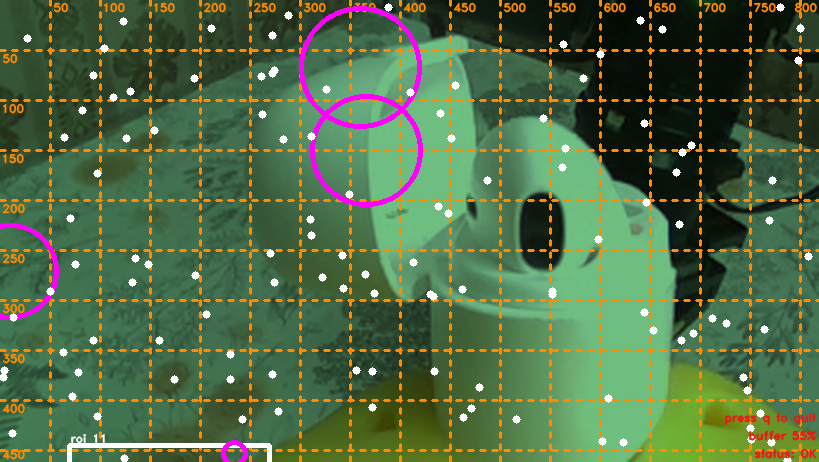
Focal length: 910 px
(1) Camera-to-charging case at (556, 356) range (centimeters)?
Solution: 6.9 centimetres
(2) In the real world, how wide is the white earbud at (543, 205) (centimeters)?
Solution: 1.2 centimetres
